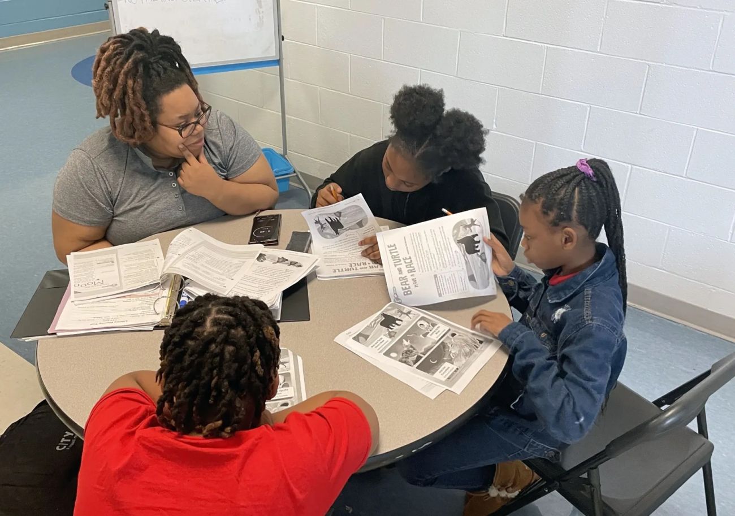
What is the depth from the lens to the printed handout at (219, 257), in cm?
154.7
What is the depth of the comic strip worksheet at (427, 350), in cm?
130.6
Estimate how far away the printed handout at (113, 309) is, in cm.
138.7
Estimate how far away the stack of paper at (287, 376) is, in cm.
120.2
